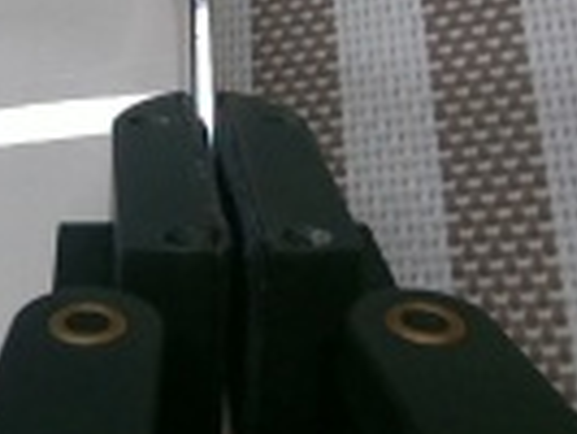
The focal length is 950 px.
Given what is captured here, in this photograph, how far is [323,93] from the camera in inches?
4.83

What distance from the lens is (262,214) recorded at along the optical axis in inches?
3.05

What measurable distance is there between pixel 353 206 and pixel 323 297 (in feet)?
0.144

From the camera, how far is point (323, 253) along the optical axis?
0.242 ft

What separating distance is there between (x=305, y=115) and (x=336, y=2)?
0.053ft

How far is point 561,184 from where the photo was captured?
0.372 feet

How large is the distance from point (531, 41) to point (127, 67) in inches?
1.91

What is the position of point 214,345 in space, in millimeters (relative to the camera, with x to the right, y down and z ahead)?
(-6, 10, 77)

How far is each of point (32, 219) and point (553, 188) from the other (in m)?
0.059

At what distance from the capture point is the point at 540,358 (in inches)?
4.30

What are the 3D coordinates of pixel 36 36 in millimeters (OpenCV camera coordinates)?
(-33, -23, 118)

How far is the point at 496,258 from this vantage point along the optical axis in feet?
0.370

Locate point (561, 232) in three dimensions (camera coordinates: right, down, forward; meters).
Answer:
(0.030, 0.001, 0.112)

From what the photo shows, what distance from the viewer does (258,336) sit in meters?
0.075

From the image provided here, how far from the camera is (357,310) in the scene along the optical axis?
7.4 cm

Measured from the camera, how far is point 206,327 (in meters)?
0.076
